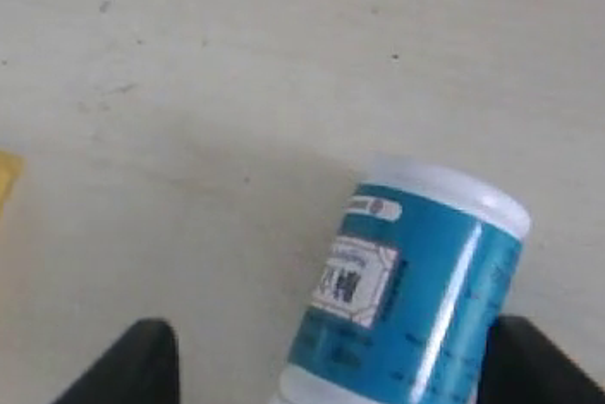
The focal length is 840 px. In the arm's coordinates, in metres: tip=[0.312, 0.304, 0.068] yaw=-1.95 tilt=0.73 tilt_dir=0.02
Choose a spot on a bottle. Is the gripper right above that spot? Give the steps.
Bottle: at (411, 312)
Where the gripper would land: (382, 383)
Offset right in the image ≈ 0.006 m
Offset up in the image ≈ 0.012 m
Image right, in the arm's axes = (cos(yaw), sin(yaw)) = (cos(-1.95), sin(-1.95)) = (-0.370, -0.929)
Image up, in the arm's axes = (-sin(yaw), cos(yaw)) = (0.929, -0.370)
Move = offset right * image right + offset up * image up = 0.006 * (-0.370, -0.929) + 0.012 * (0.929, -0.370) = (0.009, -0.010) m
Target = tip + move = (0.312, 0.304) + (0.009, -0.010) = (0.321, 0.294) m
Length of the move = sqrt(0.009^2 + (-0.010)^2) = 0.013 m
Lined up (within 0.02 m)? 0.013 < 0.02, so yes
